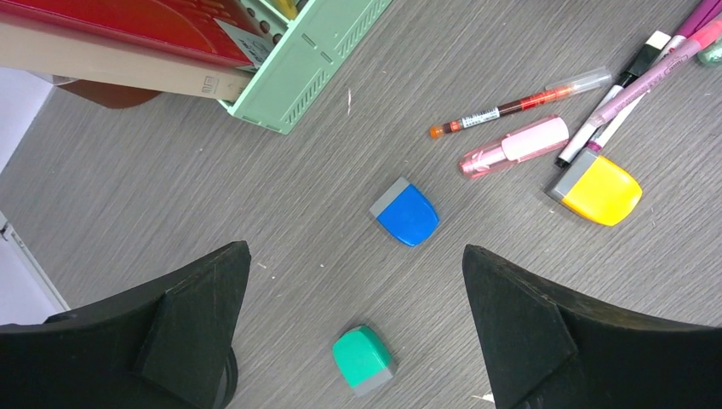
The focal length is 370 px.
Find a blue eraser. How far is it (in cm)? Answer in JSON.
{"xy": [402, 209], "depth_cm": 31.4}
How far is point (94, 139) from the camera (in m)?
0.451
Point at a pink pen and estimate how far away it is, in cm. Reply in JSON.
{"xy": [532, 141], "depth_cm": 29.1}
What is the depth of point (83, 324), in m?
0.066
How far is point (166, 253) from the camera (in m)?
0.418
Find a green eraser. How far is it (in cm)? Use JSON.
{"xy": [362, 355], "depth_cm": 32.5}
